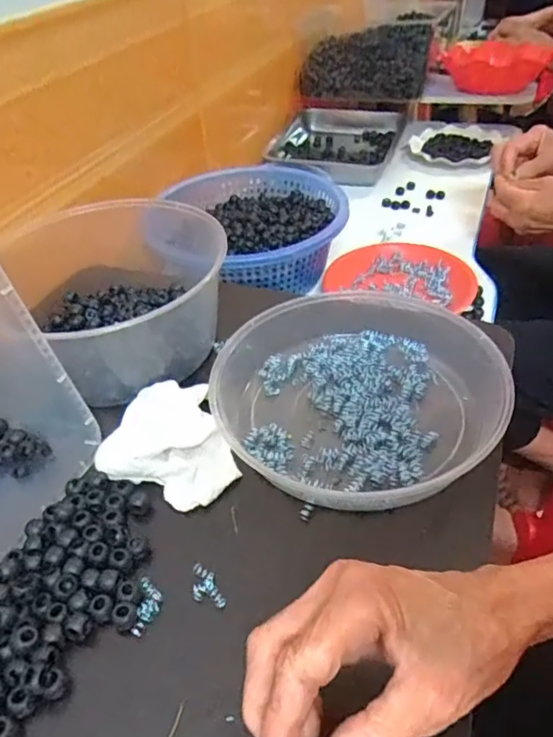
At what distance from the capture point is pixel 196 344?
0.519 meters

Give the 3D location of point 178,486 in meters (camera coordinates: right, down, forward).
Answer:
(-0.071, 0.086, 0.403)

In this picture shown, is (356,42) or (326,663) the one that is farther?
(356,42)

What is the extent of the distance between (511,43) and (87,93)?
104.6 centimetres

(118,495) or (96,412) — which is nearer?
(118,495)

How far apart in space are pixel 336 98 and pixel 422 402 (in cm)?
100.5

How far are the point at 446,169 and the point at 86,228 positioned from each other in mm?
703

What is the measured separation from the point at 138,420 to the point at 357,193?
726mm

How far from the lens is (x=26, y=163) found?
1.867ft

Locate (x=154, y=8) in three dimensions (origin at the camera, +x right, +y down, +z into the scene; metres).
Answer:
(-0.145, -0.428, 0.658)

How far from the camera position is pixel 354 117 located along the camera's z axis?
124.8 cm

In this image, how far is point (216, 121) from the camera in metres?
1.212

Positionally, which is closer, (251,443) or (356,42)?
(251,443)

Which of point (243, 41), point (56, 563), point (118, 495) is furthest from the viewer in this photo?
point (243, 41)

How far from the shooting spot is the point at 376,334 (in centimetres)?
51.7

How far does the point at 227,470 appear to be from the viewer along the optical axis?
417 millimetres

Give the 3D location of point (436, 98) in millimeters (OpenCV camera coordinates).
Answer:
(349, -586, 1203)

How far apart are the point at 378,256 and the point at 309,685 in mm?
655

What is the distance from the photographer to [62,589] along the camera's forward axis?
13.44 inches

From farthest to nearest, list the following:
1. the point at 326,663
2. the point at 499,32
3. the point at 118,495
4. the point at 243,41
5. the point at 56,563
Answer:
the point at 499,32 → the point at 243,41 → the point at 118,495 → the point at 56,563 → the point at 326,663

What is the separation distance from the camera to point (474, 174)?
39.65 inches

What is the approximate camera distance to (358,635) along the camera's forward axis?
23.0cm
